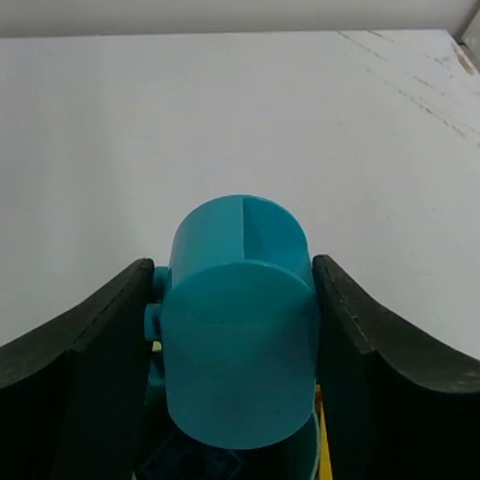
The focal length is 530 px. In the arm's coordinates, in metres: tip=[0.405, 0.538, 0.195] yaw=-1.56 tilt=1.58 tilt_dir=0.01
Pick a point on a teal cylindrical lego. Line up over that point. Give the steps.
Teal cylindrical lego: pixel (237, 332)
Where the gripper would land: (235, 270)
Offset right in the image ~ -0.001 m
Offset up in the image ~ -0.025 m
Image right, in the arm's axes = (cos(yaw), sin(yaw)) = (cos(-1.56), sin(-1.56)) = (0.011, -1.000)
Image up, in the arm's axes = (-sin(yaw), cos(yaw)) = (1.000, 0.011)
Move = offset right * image right + offset up * image up = -0.001 * (0.011, -1.000) + (-0.025) * (1.000, 0.011) = (-0.025, 0.001) m
Goal = tip + move = (0.405, 0.538) + (-0.025, 0.001) = (0.380, 0.539) m
Distance to move = sqrt((-0.025)**2 + 0.001**2) = 0.025 m
Lined up before the move (within 0.02 m)? 0.025 >= 0.02, so no
